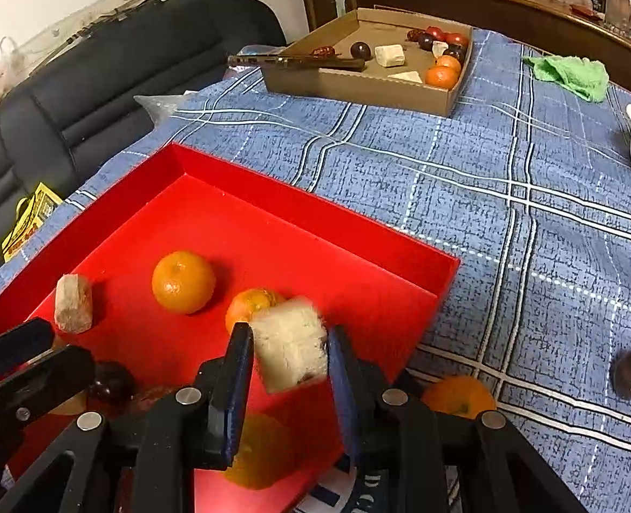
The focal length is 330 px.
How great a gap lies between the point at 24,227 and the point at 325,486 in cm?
97.8

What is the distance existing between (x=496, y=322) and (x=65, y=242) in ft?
0.948

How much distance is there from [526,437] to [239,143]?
0.300 m

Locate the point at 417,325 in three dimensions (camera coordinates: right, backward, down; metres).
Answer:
(0.052, -0.161, 0.035)

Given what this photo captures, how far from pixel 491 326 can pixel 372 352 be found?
6.6 cm

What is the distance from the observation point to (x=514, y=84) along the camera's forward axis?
1.071 feet

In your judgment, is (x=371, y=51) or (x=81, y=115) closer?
(x=371, y=51)

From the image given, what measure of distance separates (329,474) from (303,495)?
2.8cm

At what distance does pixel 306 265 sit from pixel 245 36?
3.701 ft

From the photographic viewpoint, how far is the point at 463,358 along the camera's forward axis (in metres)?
0.147

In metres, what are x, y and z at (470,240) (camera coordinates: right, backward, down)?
(0.097, -0.190, -0.009)

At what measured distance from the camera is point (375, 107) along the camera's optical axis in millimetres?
281

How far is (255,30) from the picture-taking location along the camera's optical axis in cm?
98.0

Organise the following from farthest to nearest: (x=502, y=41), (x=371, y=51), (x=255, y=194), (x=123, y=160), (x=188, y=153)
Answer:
(x=502, y=41)
(x=371, y=51)
(x=123, y=160)
(x=188, y=153)
(x=255, y=194)

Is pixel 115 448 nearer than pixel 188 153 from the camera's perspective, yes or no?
Yes

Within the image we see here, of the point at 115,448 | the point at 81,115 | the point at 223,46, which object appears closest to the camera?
the point at 115,448

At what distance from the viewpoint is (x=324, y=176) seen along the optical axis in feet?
0.776

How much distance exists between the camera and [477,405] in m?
0.109

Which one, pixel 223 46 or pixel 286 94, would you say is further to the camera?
pixel 223 46

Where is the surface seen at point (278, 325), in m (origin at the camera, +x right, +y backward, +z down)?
(-0.013, -0.121, 0.026)

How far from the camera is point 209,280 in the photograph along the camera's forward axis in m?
0.169

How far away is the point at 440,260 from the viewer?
0.149 metres

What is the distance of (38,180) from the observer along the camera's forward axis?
730mm
